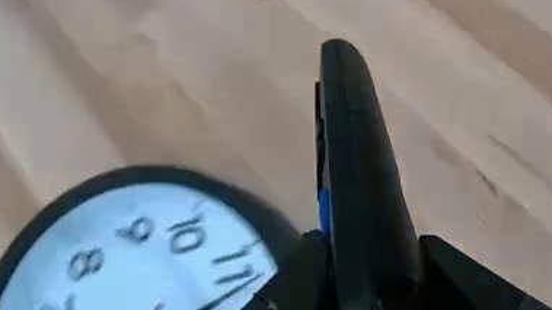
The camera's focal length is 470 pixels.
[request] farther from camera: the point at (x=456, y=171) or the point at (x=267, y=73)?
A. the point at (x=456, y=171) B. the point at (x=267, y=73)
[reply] B
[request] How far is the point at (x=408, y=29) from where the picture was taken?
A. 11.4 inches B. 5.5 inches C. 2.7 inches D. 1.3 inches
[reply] A
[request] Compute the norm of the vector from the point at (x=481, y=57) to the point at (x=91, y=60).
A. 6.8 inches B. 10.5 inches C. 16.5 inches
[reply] B
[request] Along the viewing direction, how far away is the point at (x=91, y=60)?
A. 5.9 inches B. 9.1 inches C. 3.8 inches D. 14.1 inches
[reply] D
